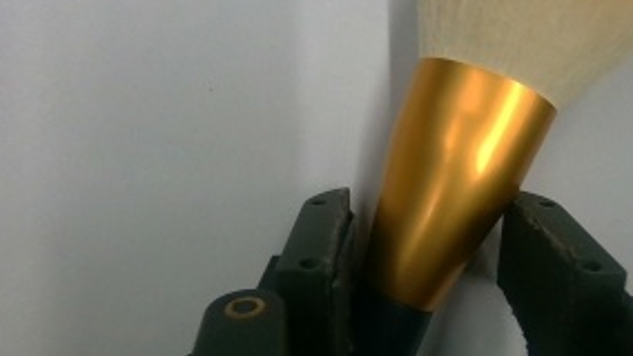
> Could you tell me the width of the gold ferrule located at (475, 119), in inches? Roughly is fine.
Something like 1 in.
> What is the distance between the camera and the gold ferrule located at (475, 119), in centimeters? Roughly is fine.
The camera is 8 cm from the gold ferrule located at (475, 119).
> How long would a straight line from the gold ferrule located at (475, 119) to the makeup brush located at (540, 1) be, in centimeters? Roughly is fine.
Estimated: 2 cm.
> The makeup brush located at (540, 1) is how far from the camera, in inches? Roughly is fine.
The camera is 3 in from the makeup brush located at (540, 1).
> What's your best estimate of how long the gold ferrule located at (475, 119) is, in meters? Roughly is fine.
My estimate is 0.04 m.
